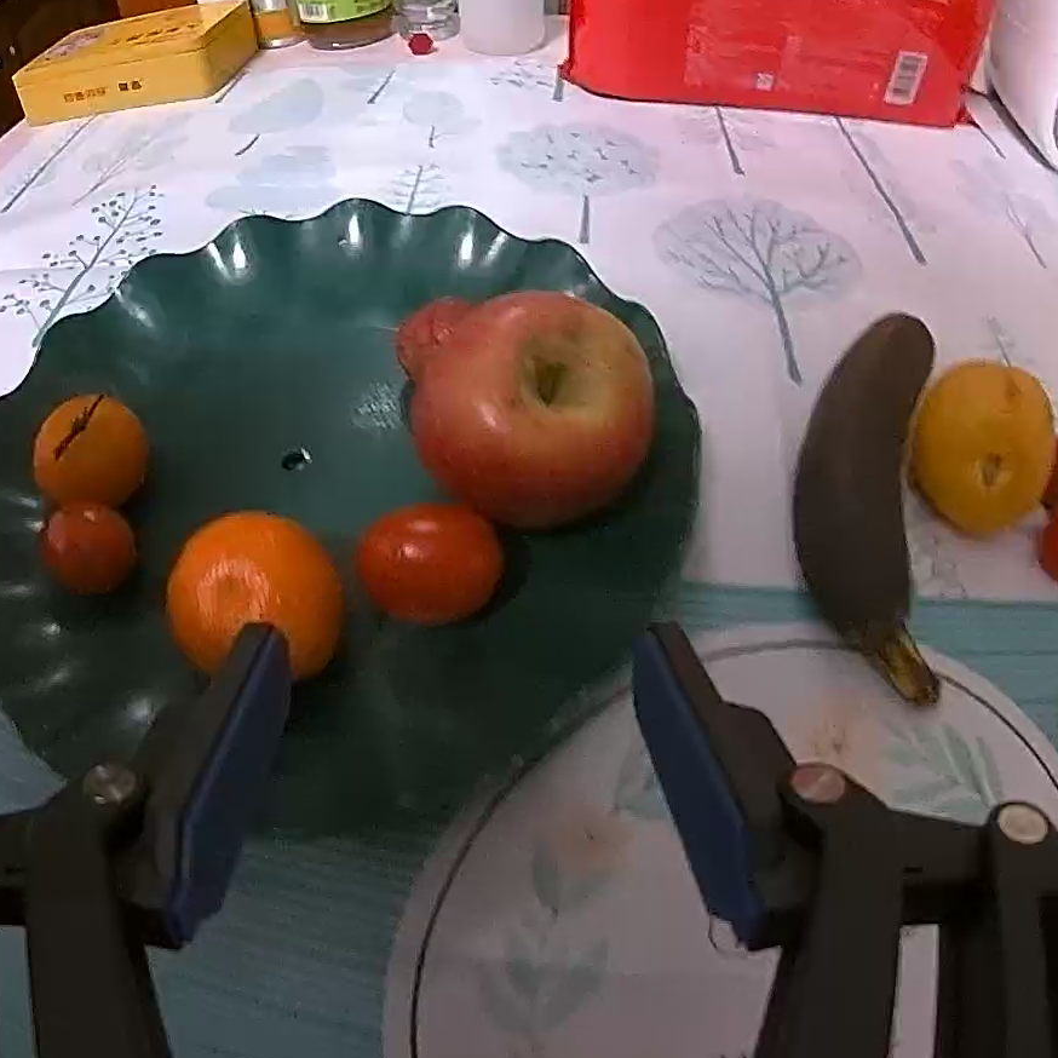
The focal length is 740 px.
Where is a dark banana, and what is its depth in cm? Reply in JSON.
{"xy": [851, 532], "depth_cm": 18.4}
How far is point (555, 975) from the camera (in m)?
0.14
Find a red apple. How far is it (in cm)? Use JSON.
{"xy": [534, 401], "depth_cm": 18.1}
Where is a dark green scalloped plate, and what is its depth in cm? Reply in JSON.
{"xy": [252, 357], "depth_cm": 27.1}
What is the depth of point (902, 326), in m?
0.23
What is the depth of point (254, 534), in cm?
17.6
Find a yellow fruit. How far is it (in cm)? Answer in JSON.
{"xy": [985, 427], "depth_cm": 18.2}
